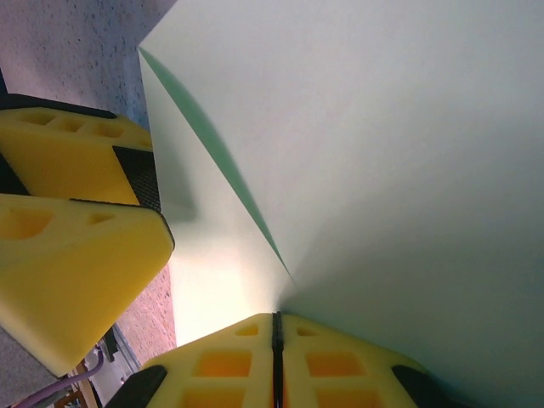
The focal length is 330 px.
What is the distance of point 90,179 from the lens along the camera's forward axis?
0.11 meters

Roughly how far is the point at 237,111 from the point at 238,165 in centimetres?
1.3

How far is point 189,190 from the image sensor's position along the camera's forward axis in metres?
0.10

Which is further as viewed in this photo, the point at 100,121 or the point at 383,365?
the point at 100,121

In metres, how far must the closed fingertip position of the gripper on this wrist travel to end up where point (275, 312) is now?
0.005

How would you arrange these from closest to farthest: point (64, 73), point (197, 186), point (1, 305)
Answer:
point (1, 305) < point (197, 186) < point (64, 73)

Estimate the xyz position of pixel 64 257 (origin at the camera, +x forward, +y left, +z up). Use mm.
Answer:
(67, 43, -10)

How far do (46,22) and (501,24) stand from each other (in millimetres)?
258

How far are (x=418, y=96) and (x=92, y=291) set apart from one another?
0.250ft

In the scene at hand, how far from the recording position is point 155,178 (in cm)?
11.2

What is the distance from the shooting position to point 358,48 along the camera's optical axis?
0.05 metres

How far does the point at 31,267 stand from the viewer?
0.06 metres

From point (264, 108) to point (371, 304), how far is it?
4.7 cm

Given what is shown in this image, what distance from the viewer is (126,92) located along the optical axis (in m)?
0.14

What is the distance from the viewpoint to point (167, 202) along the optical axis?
0.11 m

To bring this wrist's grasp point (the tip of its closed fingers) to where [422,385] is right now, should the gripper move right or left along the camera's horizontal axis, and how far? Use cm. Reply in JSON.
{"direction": "right", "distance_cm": 2.4}

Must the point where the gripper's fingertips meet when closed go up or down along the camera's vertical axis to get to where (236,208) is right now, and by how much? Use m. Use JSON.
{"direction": "up", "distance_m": 0.034}

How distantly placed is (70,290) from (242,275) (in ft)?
0.15

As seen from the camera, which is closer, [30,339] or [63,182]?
[30,339]

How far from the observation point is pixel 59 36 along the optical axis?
19.4cm

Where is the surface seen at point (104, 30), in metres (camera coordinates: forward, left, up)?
(0.139, 0.072, 0.075)

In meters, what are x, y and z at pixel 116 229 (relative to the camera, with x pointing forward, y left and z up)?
(0.075, 0.036, -0.005)

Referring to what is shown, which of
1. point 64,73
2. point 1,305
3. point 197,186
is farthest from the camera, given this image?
point 64,73

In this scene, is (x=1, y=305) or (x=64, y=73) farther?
(x=64, y=73)

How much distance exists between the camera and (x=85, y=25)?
0.508 ft

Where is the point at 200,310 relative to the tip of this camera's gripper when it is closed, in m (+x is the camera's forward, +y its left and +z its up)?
(0.029, 0.028, -0.003)
